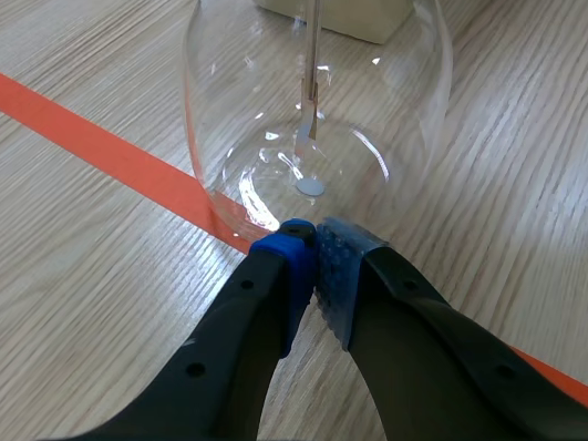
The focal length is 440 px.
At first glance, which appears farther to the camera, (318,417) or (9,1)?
(9,1)

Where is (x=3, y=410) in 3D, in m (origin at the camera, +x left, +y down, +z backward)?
(0.099, 0.065, -0.144)

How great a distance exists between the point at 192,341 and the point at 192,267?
104 millimetres

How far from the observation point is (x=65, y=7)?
277mm

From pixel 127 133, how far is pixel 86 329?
101mm

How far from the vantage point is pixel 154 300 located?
0.17m

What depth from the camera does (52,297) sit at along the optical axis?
167mm

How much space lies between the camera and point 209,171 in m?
0.20

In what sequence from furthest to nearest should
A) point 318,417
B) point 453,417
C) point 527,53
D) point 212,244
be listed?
point 527,53, point 212,244, point 318,417, point 453,417

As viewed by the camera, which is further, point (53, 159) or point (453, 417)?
point (53, 159)

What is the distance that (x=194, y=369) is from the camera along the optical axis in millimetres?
68

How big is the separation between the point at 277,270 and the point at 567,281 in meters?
0.13

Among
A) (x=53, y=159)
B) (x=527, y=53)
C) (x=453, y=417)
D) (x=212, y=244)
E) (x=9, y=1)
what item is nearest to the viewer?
(x=453, y=417)

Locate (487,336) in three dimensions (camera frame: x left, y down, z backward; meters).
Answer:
(-0.033, 0.020, -0.075)

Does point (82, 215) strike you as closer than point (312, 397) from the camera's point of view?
No

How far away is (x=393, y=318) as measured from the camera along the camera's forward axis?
0.289 feet

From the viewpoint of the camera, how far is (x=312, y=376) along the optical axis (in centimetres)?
15.1

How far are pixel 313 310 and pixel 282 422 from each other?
1.59 inches

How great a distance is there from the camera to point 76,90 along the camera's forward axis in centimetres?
23.2

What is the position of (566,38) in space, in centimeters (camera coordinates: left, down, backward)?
(-15.8, -10.6, -25.4)

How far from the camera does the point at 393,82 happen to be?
232 mm

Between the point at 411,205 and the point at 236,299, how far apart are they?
0.12m

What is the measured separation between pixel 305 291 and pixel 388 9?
18.3cm
